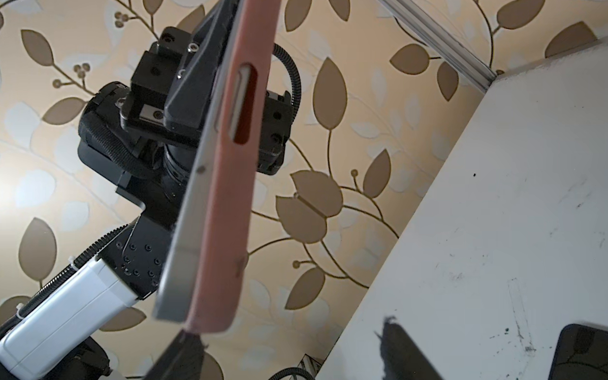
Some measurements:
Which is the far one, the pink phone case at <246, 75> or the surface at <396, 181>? the surface at <396, 181>
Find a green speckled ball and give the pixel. There isn't a green speckled ball in this view.
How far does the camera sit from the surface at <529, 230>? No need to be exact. around 44 cm
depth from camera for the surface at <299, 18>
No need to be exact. around 71 cm
